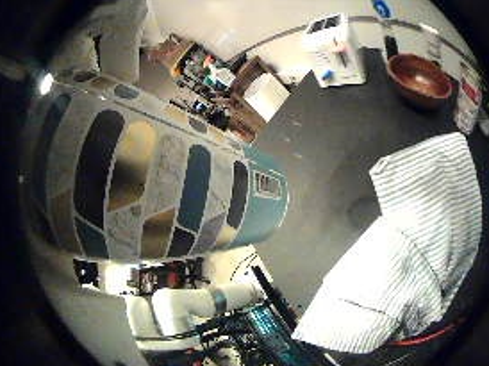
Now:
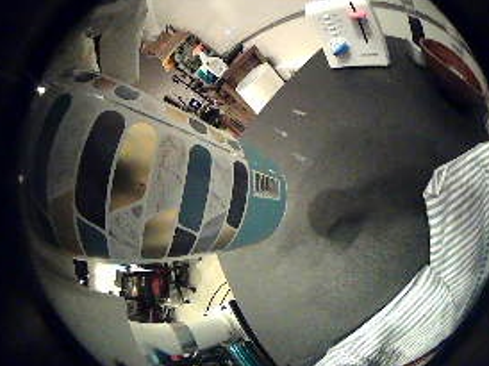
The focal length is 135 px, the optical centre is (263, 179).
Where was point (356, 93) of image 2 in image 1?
[337, 108]
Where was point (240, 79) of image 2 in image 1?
[246, 87]
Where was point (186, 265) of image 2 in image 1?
[200, 259]
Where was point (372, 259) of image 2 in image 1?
[344, 212]
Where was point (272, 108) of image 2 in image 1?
[278, 118]
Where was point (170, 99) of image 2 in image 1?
[175, 102]
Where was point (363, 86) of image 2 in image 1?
[343, 102]
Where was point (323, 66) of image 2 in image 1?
[315, 85]
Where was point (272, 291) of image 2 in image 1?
[286, 241]
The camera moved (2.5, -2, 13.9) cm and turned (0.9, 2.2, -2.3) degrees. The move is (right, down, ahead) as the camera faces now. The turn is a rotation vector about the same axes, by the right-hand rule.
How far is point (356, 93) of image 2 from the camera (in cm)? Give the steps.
Match in image 1: (337, 108)
Lens distortion: too large to triangulate
Estimated depth ≈ 21.0 cm
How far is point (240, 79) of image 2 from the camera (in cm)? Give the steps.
Match in image 1: (246, 87)
Lens distortion: too large to triangulate
Estimated depth ≈ 82.5 cm
